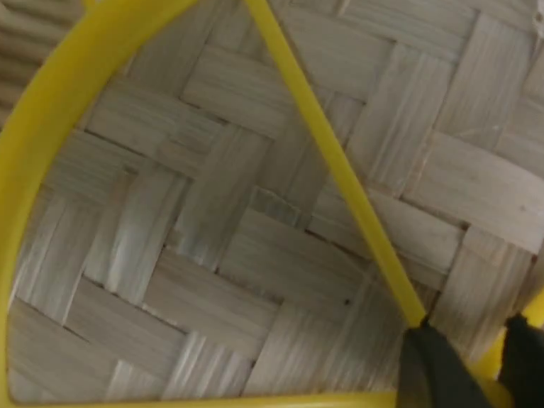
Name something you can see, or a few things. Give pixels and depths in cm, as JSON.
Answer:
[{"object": "lid", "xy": [252, 225], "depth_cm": 12.8}]

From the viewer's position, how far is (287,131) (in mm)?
131

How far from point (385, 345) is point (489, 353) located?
0.019 meters

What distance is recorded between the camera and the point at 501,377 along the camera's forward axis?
0.123 m

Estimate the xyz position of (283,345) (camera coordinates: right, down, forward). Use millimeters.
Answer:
(2, 27, 125)

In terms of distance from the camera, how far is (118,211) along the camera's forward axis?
13.0 centimetres

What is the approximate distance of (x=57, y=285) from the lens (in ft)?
0.421

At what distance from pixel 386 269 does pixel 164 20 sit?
0.069 metres

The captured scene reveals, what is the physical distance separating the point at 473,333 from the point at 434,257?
0.051 feet

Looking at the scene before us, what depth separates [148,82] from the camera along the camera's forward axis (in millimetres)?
134

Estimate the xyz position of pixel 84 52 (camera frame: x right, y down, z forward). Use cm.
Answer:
(-3.9, -3.1, 13.1)

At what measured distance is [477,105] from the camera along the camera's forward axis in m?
0.132

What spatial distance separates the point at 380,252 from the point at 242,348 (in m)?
0.032

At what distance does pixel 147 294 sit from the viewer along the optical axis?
0.127 metres

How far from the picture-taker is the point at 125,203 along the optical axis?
0.130 metres
